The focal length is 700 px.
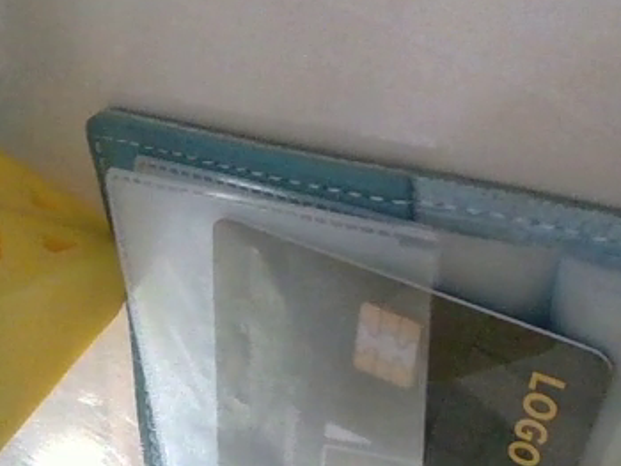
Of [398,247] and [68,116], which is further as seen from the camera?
[68,116]

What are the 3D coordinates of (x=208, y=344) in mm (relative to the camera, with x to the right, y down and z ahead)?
(-16, 18, 112)

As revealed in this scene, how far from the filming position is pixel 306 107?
0.302 feet

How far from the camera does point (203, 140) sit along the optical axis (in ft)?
0.33

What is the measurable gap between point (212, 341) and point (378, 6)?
5.8 cm

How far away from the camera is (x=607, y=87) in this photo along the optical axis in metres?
0.07

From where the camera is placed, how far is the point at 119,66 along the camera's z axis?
0.357ft

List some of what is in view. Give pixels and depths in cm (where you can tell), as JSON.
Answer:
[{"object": "clear pocket", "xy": [167, 339]}, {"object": "dark card", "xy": [487, 463], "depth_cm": 9.0}]

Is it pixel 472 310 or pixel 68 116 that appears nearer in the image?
pixel 472 310

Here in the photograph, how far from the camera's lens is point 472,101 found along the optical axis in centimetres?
7.8

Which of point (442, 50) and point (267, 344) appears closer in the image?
point (442, 50)

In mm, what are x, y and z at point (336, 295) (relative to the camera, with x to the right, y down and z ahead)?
(4, 8, 93)

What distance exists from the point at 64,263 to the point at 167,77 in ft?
0.10

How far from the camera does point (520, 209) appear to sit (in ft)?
0.26

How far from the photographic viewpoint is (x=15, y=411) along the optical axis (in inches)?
4.25

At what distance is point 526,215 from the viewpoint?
7.9cm

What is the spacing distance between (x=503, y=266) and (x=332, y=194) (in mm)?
24

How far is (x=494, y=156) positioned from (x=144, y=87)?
0.181 feet
